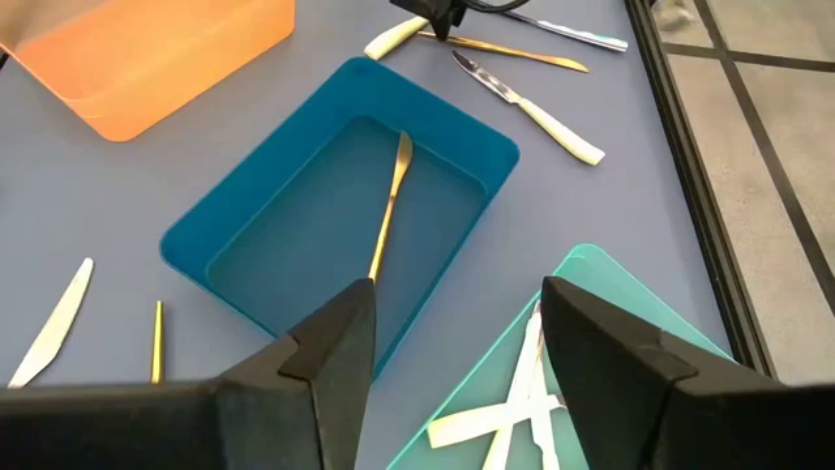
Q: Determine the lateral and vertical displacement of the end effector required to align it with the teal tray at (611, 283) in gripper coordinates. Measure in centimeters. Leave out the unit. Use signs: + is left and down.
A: [-15.8, 11.5]
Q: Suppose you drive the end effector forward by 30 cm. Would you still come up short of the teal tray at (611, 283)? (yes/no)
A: no
